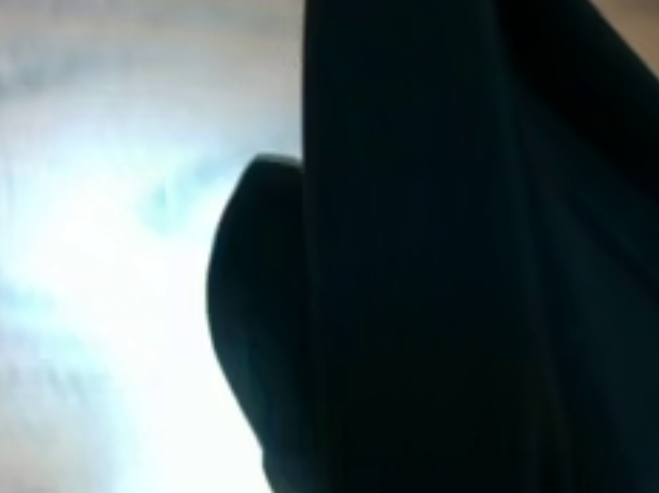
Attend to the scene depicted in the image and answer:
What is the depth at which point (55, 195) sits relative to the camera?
0.29 metres

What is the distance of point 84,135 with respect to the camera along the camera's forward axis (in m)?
0.28

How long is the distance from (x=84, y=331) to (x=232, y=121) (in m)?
0.08

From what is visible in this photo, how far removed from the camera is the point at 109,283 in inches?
11.74

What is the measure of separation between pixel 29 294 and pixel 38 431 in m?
0.05

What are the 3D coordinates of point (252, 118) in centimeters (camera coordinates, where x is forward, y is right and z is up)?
(28.0, -2.1, 3.6)

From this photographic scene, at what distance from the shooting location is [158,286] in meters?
0.30

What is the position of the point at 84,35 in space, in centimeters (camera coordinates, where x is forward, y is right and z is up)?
(27.3, -6.4, 5.6)

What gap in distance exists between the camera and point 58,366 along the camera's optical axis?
1.011ft

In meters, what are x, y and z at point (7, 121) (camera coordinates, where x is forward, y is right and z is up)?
(0.281, -0.086, 0.034)

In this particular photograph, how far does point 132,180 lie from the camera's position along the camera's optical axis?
287mm

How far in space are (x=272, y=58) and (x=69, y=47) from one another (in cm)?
5.3

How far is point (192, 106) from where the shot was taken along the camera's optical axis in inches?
10.99

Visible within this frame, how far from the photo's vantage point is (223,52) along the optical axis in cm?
27.3

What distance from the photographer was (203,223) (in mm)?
291
